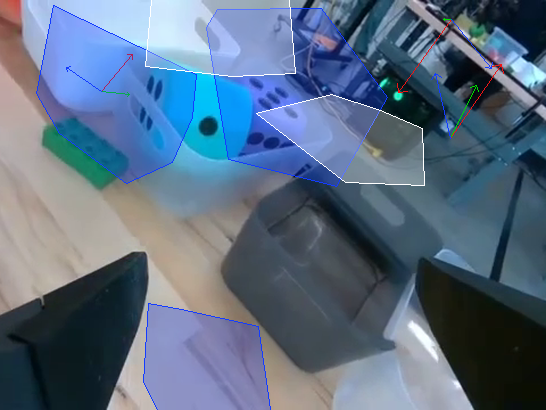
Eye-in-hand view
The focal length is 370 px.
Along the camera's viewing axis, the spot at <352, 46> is three hundred forty-one centimetres out.
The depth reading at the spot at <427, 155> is three hundred twelve centimetres.
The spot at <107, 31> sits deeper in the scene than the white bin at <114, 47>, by twelve centimetres.
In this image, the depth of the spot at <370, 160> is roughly two hundred sixty-seven centimetres.
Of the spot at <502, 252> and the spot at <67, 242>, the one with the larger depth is the spot at <502, 252>.
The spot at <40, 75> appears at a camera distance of thirty-five centimetres.
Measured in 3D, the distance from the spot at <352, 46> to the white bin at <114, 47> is three hundred forty-eight centimetres.
